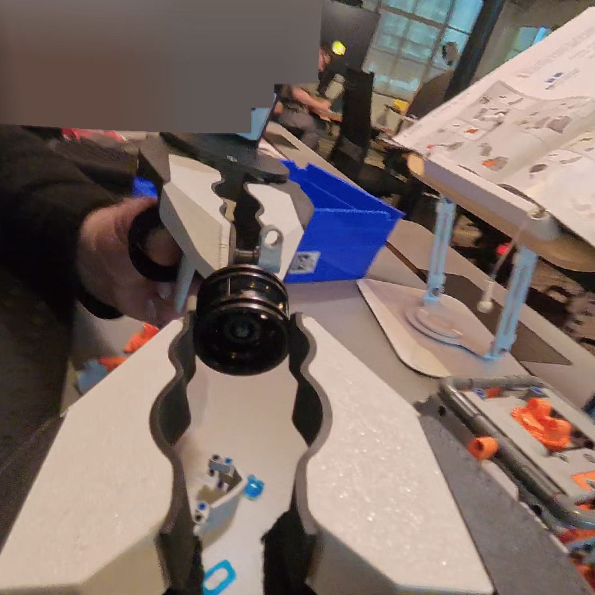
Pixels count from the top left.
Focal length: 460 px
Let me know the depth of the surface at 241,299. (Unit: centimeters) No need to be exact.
13 centimeters
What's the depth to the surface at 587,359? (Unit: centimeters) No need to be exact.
68 centimeters
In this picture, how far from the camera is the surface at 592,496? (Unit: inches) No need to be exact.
8 inches
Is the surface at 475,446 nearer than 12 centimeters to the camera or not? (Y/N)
N
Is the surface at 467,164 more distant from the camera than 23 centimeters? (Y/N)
Y
